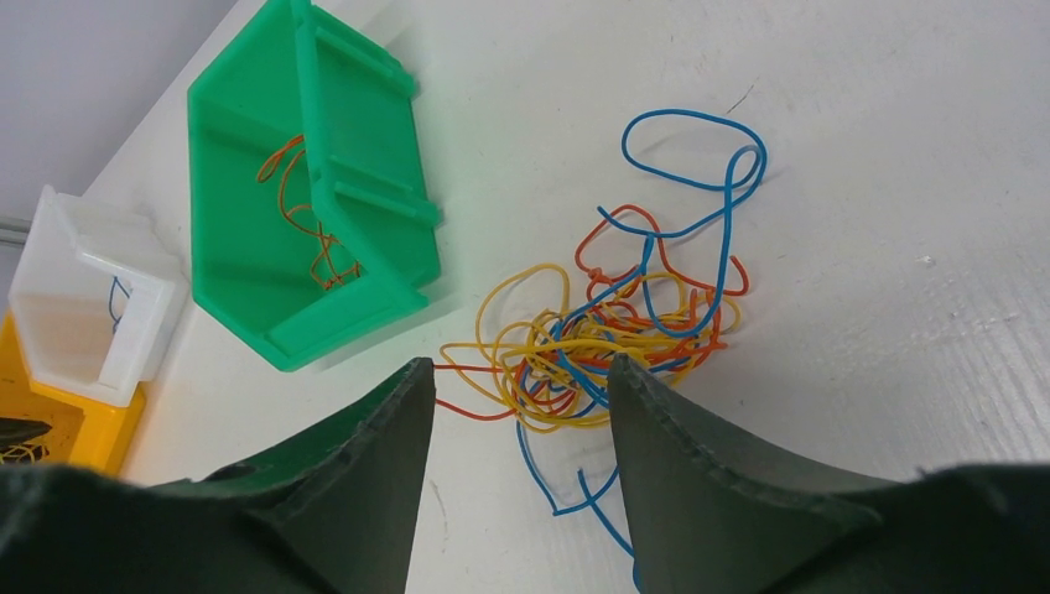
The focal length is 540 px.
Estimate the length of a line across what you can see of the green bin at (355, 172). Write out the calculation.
Real size: about 13.6 cm
Edge pixels: (191, 187), (424, 182)
Size in the image = sqrt((424 - 191)^2 + (187 - 182)^2) = 233 px
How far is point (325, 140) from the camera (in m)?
0.244
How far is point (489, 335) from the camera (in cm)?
27.5
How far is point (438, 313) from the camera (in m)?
0.297
